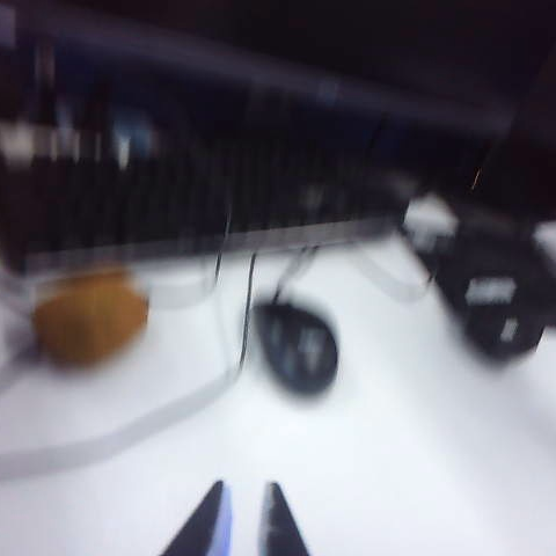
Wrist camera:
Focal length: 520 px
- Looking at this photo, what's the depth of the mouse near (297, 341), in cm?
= 38.0
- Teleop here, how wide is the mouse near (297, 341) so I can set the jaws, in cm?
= 5.4
